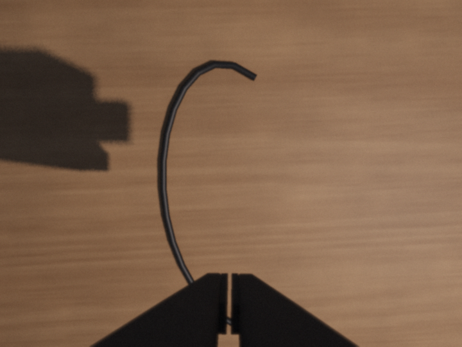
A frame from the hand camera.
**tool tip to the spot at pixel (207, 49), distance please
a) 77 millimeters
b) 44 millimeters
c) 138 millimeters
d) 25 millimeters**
c

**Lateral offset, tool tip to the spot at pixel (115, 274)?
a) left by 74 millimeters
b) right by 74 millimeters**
a

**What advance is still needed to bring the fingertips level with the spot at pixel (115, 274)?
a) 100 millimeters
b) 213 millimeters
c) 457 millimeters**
a

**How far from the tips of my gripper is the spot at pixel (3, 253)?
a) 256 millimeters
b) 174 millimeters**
b

